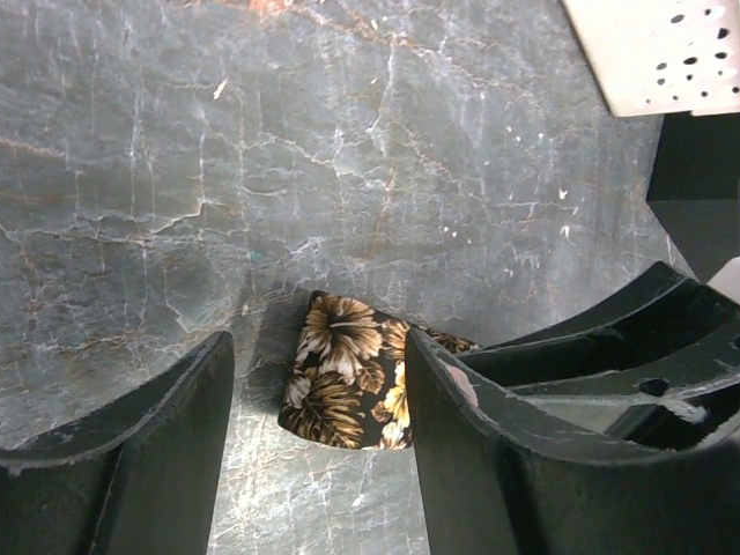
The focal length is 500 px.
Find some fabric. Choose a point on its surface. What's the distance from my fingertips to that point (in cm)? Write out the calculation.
Where the fingertips would meet: pixel (316, 341), depth ≈ 14.9 cm
Fabric: pixel (345, 409), depth ≈ 15.9 cm
Forward = object depth - fingertip depth = 15.9 - 14.9 = 1.0 cm
Right of the fingertips ≈ 0.9 cm
Down from the fingertips ≈ 2.3 cm
Straight-line distance = √(forward² + right² + down²) = √(1.0² + 0.9² + 2.3²) = 2.7 cm
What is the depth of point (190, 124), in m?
0.153
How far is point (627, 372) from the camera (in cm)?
18.7
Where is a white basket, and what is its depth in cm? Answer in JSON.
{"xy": [681, 58], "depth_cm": 28.8}
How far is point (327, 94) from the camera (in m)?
0.187
